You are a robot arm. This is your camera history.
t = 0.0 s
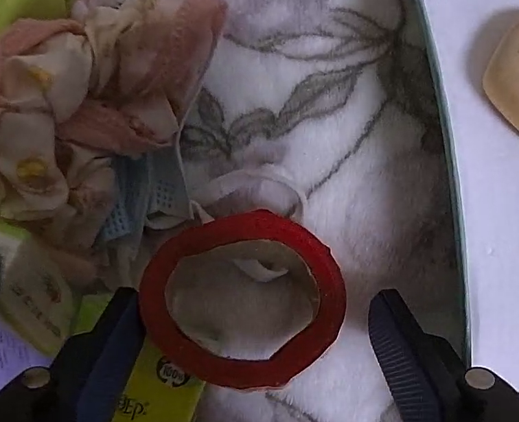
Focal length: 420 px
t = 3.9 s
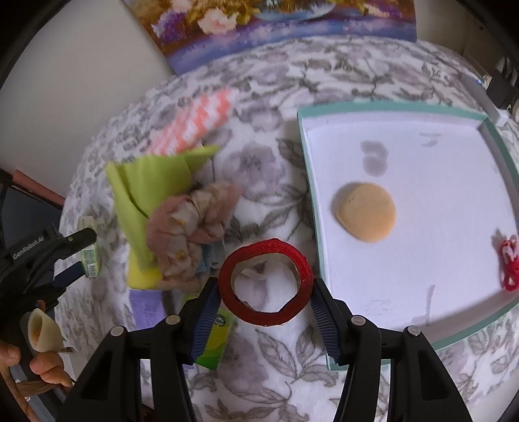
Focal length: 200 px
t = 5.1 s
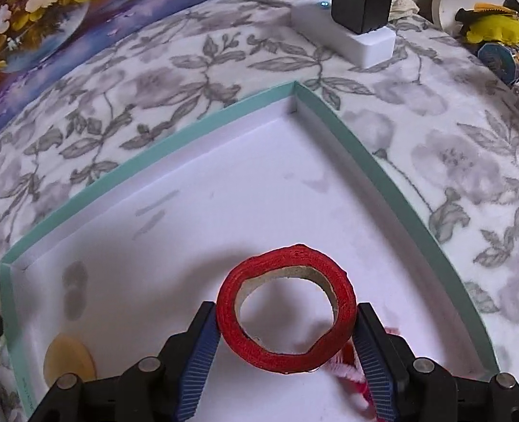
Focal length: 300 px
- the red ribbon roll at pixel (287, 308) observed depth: 15.8 cm.
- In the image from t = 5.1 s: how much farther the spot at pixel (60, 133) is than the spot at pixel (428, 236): 12.5 cm.
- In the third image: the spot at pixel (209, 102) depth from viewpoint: 24.2 cm.
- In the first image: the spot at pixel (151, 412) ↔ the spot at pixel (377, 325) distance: 7.3 cm.
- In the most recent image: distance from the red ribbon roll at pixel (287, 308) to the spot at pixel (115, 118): 23.9 cm.
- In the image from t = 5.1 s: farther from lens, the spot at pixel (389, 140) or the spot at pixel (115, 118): The spot at pixel (115, 118).
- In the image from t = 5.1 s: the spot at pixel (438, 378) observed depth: 5.9 cm.
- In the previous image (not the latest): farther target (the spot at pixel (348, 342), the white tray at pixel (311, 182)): The white tray at pixel (311, 182).
